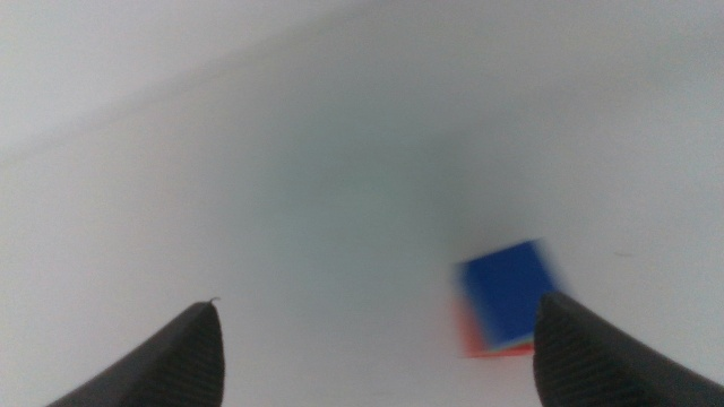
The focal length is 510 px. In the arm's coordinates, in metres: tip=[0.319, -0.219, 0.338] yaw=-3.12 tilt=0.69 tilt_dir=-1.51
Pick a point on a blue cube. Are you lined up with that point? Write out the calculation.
Blue cube: pixel (509, 293)
Where the gripper would land, going straight down: (387, 365)
Offset right in the image ~ 0.070 m
Offset up in the image ~ 0.033 m
Image right, in the arm's axes = (cos(yaw), sin(yaw)) = (cos(-3.12), sin(-3.12)) = (-1.000, -0.022)
Image up, in the arm's axes = (-sin(yaw), cos(yaw)) = (0.022, -1.000)
Move = offset right * image right + offset up * image up = 0.070 * (-1.000, -0.022) + 0.033 * (0.022, -1.000) = (-0.069, -0.035) m
Target = tip + move = (0.319, -0.219) + (-0.069, -0.035) = (0.250, -0.254) m
Length of the move = sqrt((-0.069)**2 + (-0.035)**2) = 0.077 m
Lined up (within 0.02 m)? 0.077 >= 0.02, so no
